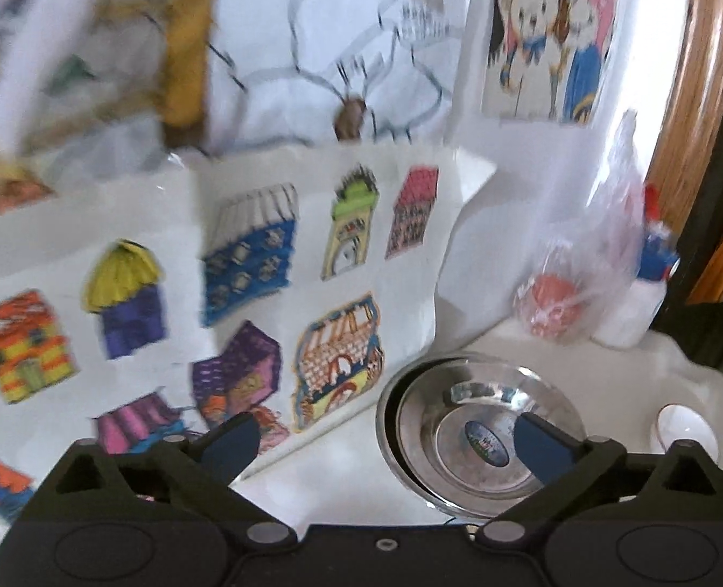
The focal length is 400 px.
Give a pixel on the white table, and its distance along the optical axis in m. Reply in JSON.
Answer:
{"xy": [329, 493], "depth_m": 0.267}

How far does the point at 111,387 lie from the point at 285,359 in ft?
0.355

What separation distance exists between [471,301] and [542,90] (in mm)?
210

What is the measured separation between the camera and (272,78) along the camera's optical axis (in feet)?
0.487

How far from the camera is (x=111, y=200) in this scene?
0.128 m

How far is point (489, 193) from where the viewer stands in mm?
307

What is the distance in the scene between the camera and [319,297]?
9.32 inches

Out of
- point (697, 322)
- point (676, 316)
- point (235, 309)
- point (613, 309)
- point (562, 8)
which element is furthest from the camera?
point (697, 322)

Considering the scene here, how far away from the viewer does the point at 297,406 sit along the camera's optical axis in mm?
268

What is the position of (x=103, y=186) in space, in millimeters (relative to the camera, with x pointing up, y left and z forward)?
(41, 96, 123)

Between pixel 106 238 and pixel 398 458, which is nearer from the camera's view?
pixel 106 238

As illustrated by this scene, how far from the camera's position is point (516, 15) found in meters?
0.214

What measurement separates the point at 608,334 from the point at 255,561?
473 millimetres

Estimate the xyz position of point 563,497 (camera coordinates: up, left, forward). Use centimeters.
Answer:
(-3.8, -3.8, 6.2)

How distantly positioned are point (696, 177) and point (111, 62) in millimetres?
574

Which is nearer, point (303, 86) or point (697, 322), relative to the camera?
point (303, 86)

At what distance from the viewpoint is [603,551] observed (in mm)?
43

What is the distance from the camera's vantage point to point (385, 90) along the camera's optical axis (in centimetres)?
18.8
